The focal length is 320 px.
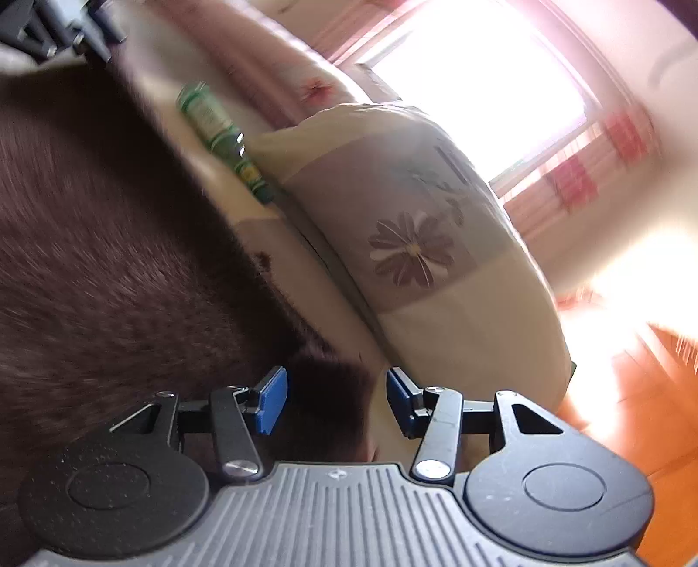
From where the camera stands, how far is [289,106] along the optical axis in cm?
62.9

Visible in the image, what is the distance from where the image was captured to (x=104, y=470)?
4.7 centimetres

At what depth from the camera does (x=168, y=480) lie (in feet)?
0.162

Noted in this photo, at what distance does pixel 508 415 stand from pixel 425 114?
1.731ft

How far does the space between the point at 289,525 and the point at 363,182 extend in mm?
419

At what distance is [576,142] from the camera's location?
166.7 centimetres

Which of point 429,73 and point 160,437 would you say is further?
point 429,73

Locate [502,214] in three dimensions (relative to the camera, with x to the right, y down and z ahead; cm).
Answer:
(25.5, -13.0, 43.9)

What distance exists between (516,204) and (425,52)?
140.9cm

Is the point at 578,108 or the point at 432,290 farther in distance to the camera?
the point at 578,108

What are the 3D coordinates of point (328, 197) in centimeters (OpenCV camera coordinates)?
(-1.1, -13.8, 42.6)

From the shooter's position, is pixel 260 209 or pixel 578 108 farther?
pixel 578 108

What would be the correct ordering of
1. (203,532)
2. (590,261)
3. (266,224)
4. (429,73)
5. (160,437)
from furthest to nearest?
(429,73), (590,261), (266,224), (160,437), (203,532)

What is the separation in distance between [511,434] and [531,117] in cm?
270.7

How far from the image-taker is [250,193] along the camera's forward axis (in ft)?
1.354

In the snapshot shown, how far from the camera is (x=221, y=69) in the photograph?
65.8 cm

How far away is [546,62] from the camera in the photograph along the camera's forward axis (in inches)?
63.20

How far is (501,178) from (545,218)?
0.448 metres

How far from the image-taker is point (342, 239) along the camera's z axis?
431mm

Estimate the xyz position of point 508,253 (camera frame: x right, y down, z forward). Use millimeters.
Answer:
(245, -66, 413)

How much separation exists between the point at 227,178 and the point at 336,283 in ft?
0.671

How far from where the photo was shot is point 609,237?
1524 millimetres

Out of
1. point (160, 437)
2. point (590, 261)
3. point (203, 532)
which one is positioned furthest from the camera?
point (590, 261)
